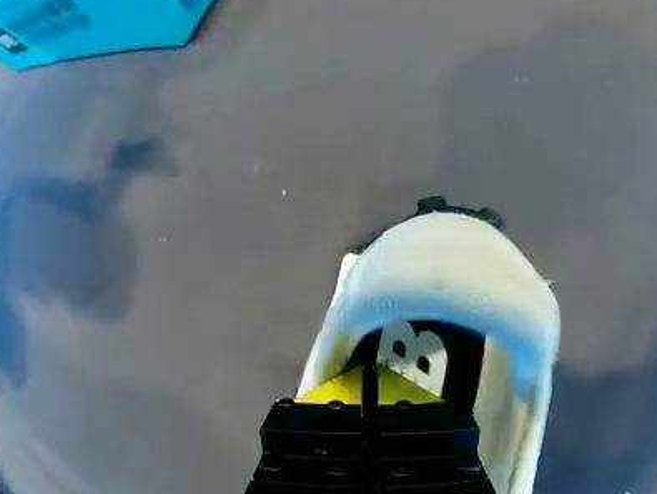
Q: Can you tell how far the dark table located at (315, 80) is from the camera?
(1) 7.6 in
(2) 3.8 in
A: (1) 7.6 in
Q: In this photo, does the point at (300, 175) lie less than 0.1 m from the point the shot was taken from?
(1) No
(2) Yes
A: (1) No
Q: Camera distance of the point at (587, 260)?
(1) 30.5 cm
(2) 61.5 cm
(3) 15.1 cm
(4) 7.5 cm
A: (3) 15.1 cm
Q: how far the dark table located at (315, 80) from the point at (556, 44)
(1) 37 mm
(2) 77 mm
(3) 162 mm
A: (3) 162 mm
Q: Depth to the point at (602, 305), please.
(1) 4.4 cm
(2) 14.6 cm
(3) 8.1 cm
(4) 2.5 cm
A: (2) 14.6 cm
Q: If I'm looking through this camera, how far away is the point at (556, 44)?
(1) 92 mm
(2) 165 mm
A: (2) 165 mm
